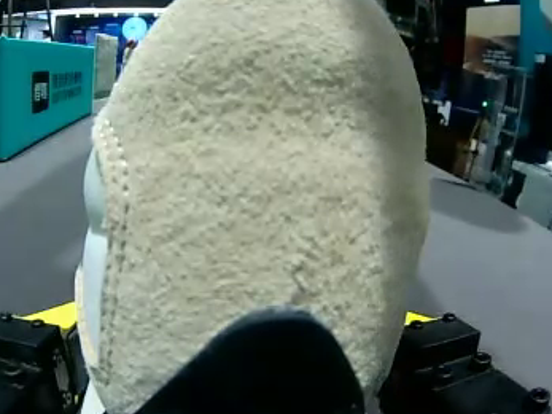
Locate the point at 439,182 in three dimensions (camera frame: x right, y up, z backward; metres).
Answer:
(0.238, 0.032, -0.446)

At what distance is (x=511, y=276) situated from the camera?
0.678ft

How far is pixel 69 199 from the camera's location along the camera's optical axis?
23.0cm

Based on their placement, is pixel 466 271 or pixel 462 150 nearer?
pixel 466 271

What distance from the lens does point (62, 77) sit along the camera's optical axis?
417 mm

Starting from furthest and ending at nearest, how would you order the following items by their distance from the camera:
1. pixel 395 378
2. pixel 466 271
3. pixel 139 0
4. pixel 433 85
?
1. pixel 139 0
2. pixel 433 85
3. pixel 466 271
4. pixel 395 378

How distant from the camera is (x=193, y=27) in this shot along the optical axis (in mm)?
48

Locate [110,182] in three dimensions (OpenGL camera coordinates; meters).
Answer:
(-0.027, 0.004, -0.051)

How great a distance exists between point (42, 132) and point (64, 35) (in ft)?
20.52

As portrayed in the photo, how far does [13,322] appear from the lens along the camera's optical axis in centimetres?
6.1

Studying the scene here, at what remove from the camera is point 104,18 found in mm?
4877

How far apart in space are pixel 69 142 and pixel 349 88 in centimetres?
44.1

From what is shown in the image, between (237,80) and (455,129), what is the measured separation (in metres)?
3.37

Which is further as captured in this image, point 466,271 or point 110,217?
point 466,271

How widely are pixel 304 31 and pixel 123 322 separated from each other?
57mm

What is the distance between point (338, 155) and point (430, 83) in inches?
119.32

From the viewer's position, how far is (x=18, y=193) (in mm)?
222

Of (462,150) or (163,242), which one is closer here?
(163,242)

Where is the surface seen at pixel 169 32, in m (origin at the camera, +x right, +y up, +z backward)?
(-0.018, 0.029, -0.049)

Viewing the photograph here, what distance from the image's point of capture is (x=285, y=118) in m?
0.05

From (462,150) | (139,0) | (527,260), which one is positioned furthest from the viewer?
(139,0)

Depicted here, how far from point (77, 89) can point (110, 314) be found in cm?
58.5

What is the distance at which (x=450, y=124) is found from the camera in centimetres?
286.1
